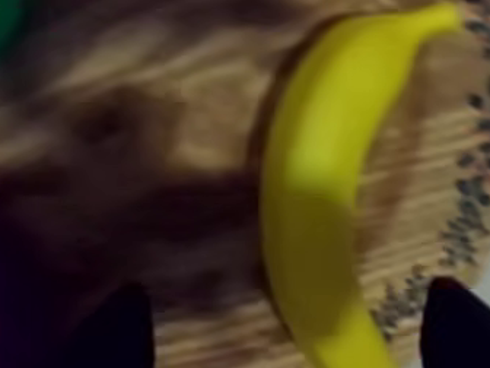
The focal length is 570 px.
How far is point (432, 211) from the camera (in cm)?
22.7
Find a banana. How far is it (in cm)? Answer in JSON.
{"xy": [347, 82], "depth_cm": 18.1}
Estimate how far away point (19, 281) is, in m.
0.183
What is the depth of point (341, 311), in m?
0.194
